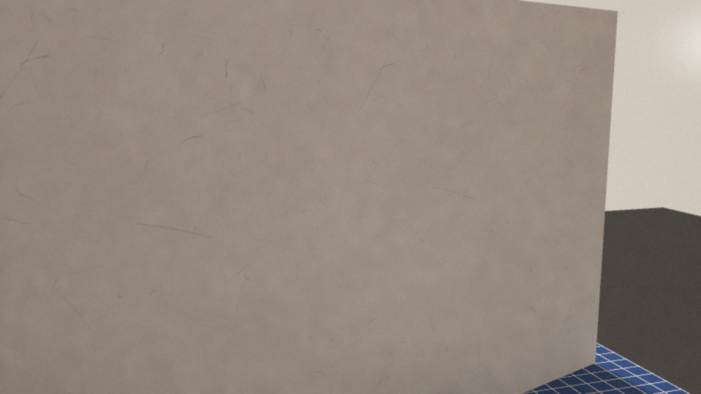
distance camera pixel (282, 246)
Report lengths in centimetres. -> 29.4 cm
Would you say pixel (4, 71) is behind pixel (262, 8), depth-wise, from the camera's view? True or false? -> False
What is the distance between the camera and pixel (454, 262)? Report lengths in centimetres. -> 36.0 cm
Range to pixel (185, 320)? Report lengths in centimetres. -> 27.1 cm
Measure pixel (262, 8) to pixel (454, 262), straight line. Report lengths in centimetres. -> 16.2 cm
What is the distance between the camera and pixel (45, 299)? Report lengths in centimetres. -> 23.7 cm
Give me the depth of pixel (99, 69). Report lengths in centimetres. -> 23.8 cm
